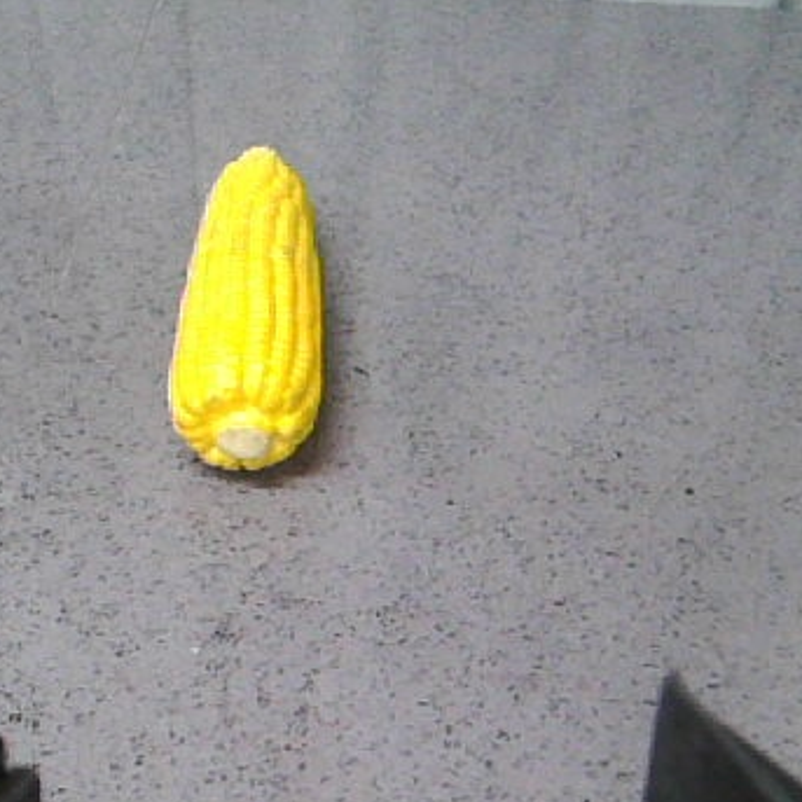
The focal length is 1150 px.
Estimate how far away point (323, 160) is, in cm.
55.2
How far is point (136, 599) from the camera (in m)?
0.356
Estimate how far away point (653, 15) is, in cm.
68.1
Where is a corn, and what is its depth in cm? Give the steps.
Pixel: (244, 368)
Endpoints: (181, 308), (321, 308)
Apparent size = 321 - 181 = 140 px
Real size ~ 4.9 cm
Distance from the camera = focal length * real size / apparent size = 1150 * 4.9 / 140 = 40.2 cm
